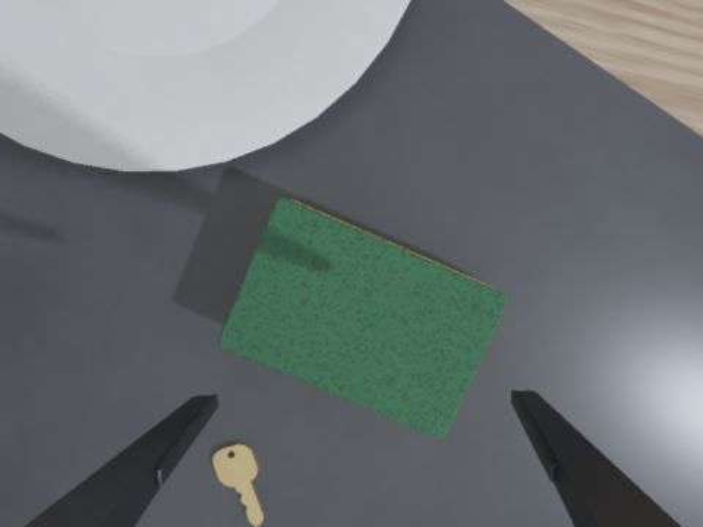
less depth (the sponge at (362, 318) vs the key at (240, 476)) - the sponge
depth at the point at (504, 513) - 25 centimetres
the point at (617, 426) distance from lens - 24 centimetres
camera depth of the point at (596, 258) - 23 centimetres
